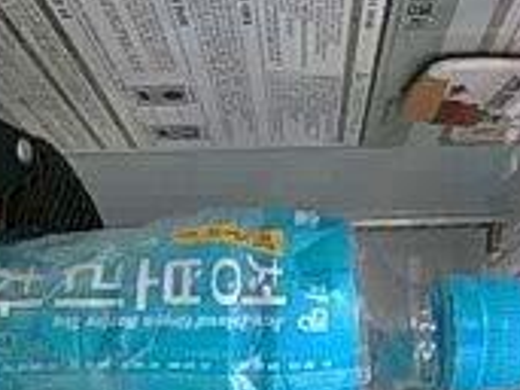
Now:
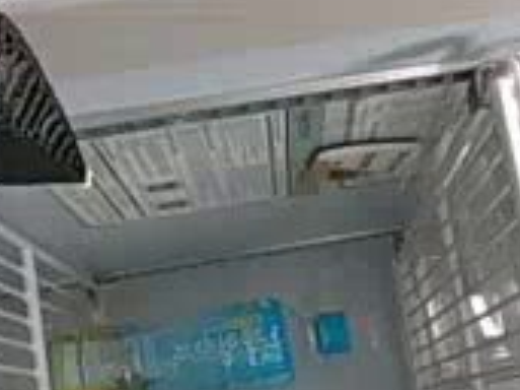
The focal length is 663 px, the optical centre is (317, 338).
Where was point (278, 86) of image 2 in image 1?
out of view
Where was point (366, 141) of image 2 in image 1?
[516, 54]
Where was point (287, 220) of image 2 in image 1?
[348, 186]
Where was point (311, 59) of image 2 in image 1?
out of view
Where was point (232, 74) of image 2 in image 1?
out of view
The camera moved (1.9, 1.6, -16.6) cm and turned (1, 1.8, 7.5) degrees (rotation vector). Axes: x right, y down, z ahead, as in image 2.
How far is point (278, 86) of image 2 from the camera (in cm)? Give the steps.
Same point in image 1: out of view, so can't triangulate
Depth by eye ≈ 31.5 cm
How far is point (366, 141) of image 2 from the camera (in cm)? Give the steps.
Same point in image 1: (516, 54)
Lens distortion: small
Without the rotation = (516, 54) rotated by (-1, -1.8, -7.5) degrees = (455, 48)
Disparity in y = 48 − 141 = -93 px
Pixels from centre = 48 − 338 = -290 px
Depth = (focal length × move down − pixels from centre × move ahead) / disparity = (663 × 1.6 − (-290) × (-16.6)) / (-93) = (1060.8 − 4814) / (-93) = -3753.2 / (-93) = 40.4 cm
